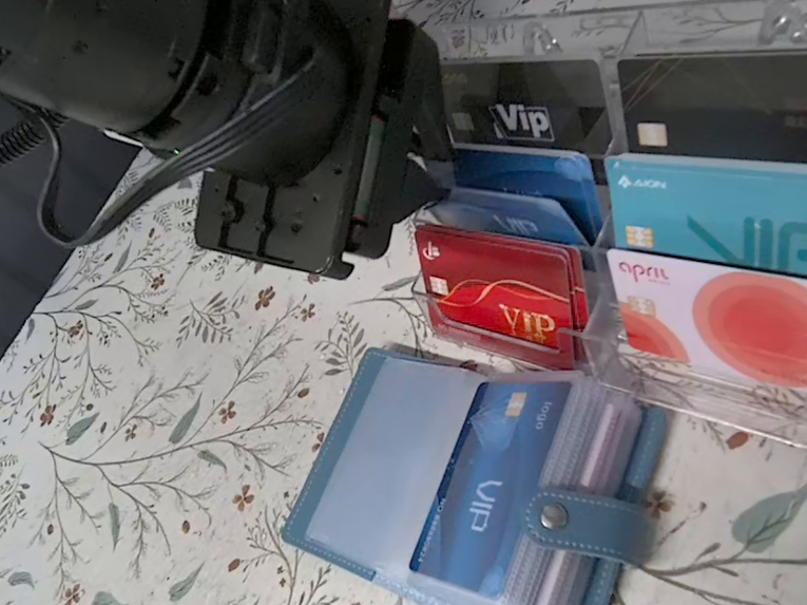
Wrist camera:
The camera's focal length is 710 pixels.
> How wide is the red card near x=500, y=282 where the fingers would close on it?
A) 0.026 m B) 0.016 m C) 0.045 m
C
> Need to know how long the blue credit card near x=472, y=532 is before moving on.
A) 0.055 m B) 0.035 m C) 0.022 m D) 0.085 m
D
